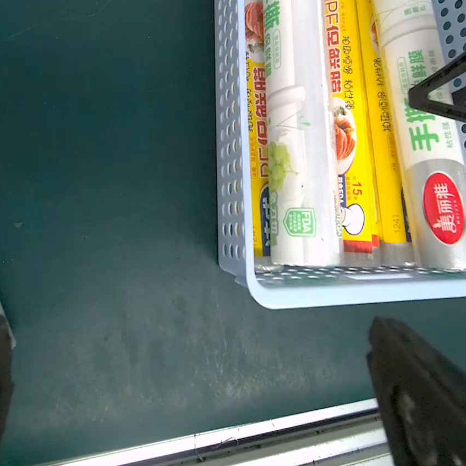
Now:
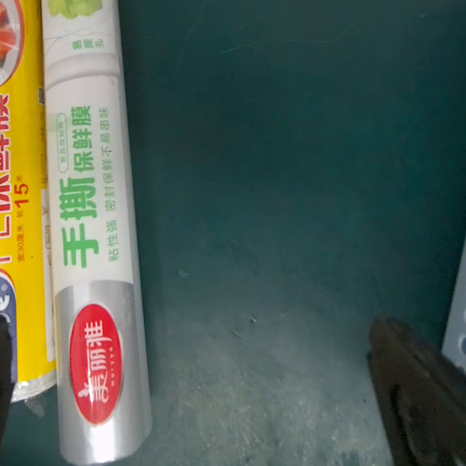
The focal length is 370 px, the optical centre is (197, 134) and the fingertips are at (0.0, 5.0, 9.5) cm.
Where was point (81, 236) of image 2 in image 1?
out of view
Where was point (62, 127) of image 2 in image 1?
out of view
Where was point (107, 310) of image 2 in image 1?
out of view
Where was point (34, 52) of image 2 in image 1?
out of view
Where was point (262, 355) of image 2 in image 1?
[99, 261]
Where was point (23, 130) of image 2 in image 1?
out of view
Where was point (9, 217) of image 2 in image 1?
out of view
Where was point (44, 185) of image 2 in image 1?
out of view
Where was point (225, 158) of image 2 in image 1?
[32, 122]
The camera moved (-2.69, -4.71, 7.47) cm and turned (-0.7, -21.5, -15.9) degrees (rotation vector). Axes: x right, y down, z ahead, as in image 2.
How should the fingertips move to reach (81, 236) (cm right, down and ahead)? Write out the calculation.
Same point in image 1: out of view, so can't triangulate
Depth by eye ≈ 19.2 cm
Right of the camera ≈ -6.0 cm
Down from the camera ≈ 4.9 cm
Offset = (right, down, depth) - fingertips = (-6.0, 4.9, 19.2) - (0.0, 5.0, 9.5) = (-6.0, -0.1, 9.7) cm
Is that point where the fingertips would close? no
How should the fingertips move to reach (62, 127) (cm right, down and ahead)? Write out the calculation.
Same point in image 1: out of view, so can't triangulate
Depth by eye ≈ 20.3 cm
Right of the camera = (x - centre x) * depth / focal length = (62 - 197) * 20.3 / 370 = -7.4 cm
Down from the camera = (y - centre y) * depth / focal length = (127 - 134) * 20.3 / 370 = -0.4 cm
Offset = (right, down, depth) - fingertips = (-7.4, -0.4, 20.3) - (0.0, 5.0, 9.5) = (-7.4, -5.4, 10.8) cm
Is that point where the fingertips would close? no
